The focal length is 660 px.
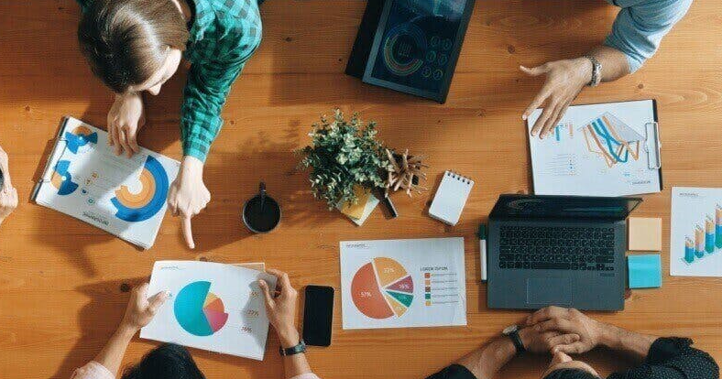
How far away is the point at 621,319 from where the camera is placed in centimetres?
156

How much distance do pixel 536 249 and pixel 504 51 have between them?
1.55 feet

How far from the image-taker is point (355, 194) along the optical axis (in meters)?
1.52

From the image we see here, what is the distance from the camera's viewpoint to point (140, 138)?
1558mm

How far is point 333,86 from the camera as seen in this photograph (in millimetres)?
1570

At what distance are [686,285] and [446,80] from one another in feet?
2.44

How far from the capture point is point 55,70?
1.56m

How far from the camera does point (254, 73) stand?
1563 millimetres

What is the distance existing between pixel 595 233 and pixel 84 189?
1.20 m

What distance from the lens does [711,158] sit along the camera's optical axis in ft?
5.13

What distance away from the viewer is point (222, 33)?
136cm

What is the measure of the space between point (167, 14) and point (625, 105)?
104 cm

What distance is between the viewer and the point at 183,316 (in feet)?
5.06

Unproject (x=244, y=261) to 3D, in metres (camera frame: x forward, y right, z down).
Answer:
(1.56, -0.27, 0.17)

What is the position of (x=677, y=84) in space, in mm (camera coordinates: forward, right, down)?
(1562, 746, -247)

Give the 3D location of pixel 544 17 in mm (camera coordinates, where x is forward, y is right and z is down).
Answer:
(1569, 435, -407)

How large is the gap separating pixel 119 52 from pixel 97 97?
46 cm

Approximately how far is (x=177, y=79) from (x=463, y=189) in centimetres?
72
